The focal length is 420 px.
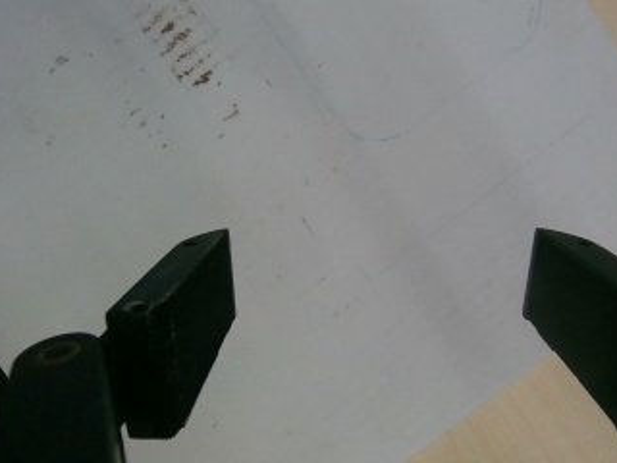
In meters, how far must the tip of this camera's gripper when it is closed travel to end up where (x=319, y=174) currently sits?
0.197

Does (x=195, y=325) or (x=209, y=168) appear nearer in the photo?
(x=195, y=325)

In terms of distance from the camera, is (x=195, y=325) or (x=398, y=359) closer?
(x=195, y=325)

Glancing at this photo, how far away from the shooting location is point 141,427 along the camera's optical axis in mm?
75

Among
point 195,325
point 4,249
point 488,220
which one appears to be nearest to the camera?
point 195,325

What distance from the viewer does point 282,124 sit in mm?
304

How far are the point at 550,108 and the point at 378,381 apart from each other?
235 millimetres

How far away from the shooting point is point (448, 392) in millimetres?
296

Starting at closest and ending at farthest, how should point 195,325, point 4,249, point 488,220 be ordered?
point 195,325 < point 488,220 < point 4,249

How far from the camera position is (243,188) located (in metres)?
0.305

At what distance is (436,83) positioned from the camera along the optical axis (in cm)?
29.8

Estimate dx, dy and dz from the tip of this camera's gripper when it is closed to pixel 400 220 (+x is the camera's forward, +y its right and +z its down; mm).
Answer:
(187, 49, -14)

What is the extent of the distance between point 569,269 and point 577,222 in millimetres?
252

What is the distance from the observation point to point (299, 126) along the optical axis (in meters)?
0.303

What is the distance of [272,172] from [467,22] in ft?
0.591

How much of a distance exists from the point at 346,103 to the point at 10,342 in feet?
0.970

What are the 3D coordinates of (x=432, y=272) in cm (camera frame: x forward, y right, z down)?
(29.7, 9.0, 3.0)

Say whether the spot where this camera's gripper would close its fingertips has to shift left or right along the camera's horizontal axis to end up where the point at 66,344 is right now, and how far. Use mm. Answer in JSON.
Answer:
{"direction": "left", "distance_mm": 56}

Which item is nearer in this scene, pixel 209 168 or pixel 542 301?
pixel 542 301

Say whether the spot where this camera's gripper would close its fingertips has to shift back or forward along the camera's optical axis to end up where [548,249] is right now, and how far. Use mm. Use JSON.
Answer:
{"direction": "back", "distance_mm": 20}

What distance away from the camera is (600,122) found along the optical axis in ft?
0.959

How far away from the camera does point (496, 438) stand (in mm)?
304

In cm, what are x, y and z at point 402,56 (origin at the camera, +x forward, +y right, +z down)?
(30.0, 6.8, -12.7)

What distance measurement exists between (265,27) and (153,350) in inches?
11.38

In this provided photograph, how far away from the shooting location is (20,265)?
0.315 metres

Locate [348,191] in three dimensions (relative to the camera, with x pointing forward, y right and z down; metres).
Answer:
(0.301, 0.029, -0.029)

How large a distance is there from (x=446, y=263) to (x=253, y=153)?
0.160 meters
